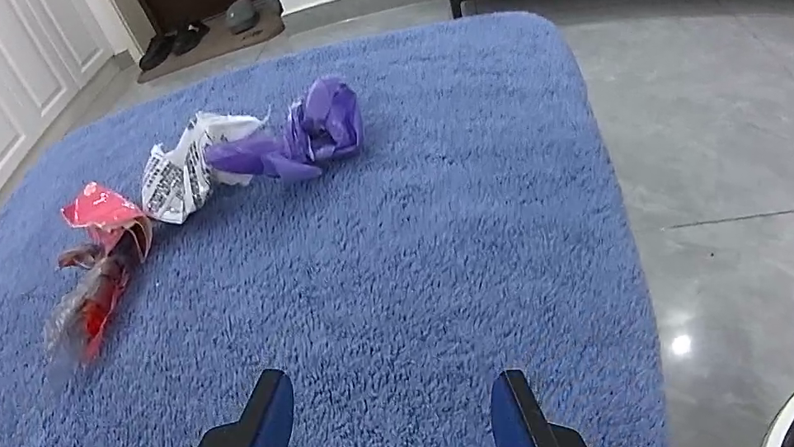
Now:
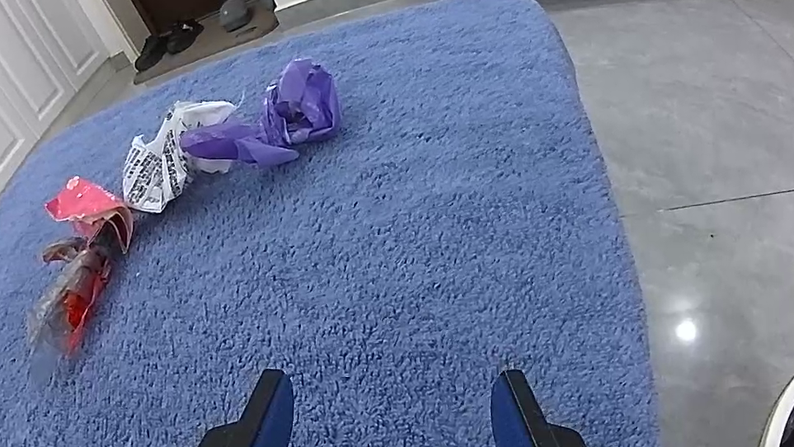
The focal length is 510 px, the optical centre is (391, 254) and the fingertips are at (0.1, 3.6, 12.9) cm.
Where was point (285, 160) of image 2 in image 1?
[309, 176]
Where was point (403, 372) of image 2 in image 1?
[431, 392]
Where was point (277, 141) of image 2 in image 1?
[301, 157]
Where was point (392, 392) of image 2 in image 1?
[420, 411]
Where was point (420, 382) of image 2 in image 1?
[448, 402]
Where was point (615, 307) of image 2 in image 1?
[633, 334]
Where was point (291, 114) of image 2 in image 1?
[315, 131]
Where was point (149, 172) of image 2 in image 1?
[169, 182]
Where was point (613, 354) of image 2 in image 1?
[631, 379]
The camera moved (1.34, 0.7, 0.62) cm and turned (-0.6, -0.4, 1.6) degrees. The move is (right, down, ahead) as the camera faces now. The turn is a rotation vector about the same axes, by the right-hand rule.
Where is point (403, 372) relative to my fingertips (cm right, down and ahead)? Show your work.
Match in image 1: (431, 392)
Lens distortion: small
With the camera's turn undone = (431, 392) rotated by (0.6, 0.4, -1.6) degrees = (438, 385)
Disparity in x = 438 − 403 = 35 px
Pixels from centre = 438 − 391 = 47 px
Depth = (focal length × move right − pixels from centre × move ahead) ÷ disparity = (510 × 1.34 − 47 × 0.62) ÷ 35 = (683.4 − 29.14) ÷ 35 = 654.26 ÷ 35 = 18.7 cm
Right of the camera = (x − centre x) × depth ÷ focal length = (403 − 391) × 18.7 ÷ 510 = 0.4 cm
Down from the camera = (y − centre y) × depth ÷ focal length = (372 − 254) × 18.7 ÷ 510 = 4.3 cm
Offset = (right, down, depth) − fingertips = (0.4, 4.3, 18.7) − (0.1, 3.6, 12.9) = (0.3, 0.7, 5.8) cm
Between the fingers? no
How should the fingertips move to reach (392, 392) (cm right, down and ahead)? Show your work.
Match in image 1: (420, 411)
Lens distortion: small
With the camera's turn undone = (420, 411) rotated by (0.6, 0.4, -1.6) degrees = (428, 404)
Disparity in x = 428 − 392 = 36 px
Pixels from centre = 428 − 391 = 37 px
Depth = (focal length × move right − pixels from centre × move ahead) ÷ disparity = (510 × 1.34 − 37 × 0.62) ÷ 36 = (683.4 − 22.94) ÷ 36 = 660.46 ÷ 36 = 18.3 cm
Right of the camera ≈ 0.0 cm
Down from the camera ≈ 5.1 cm
Offset = (right, down, depth) − fingertips = (0.0, 5.1, 18.3) − (0.1, 3.6, 12.9) = (-0.1, 1.5, 5.4) cm
Between the fingers? no
